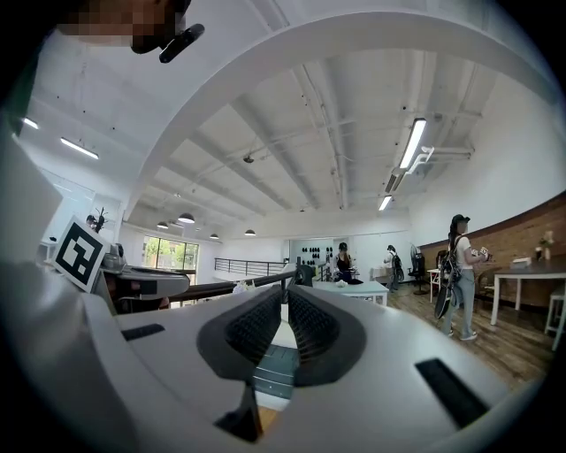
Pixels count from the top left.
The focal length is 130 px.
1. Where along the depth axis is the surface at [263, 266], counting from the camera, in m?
About 6.805 m from the camera.
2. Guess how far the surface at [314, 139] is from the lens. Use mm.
That's 2606 mm.
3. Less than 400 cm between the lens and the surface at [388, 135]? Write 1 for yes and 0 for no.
1
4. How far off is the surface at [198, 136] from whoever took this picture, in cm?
It's roughly 250.0 cm from the lens.
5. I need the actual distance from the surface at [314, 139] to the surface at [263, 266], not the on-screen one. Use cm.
Somewhere around 622.2 cm.
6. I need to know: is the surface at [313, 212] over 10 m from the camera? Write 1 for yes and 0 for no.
0
